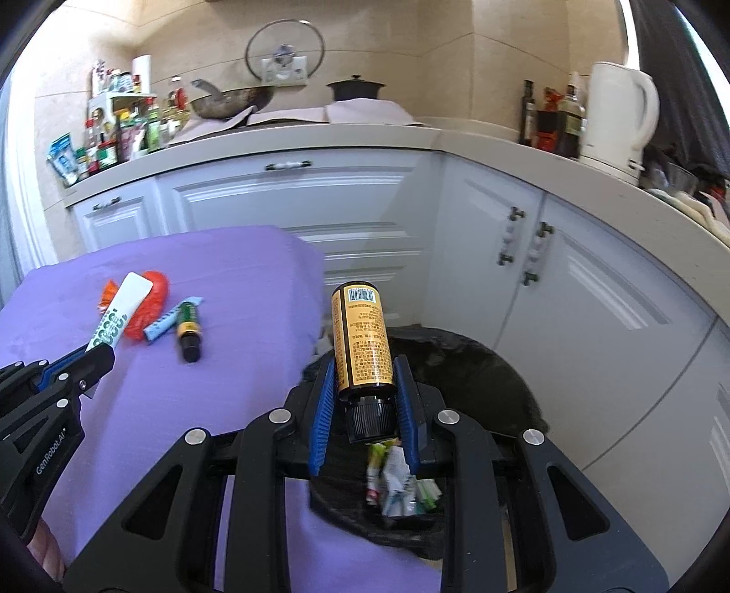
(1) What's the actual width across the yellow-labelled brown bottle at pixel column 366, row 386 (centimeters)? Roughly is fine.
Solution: About 2 centimetres.
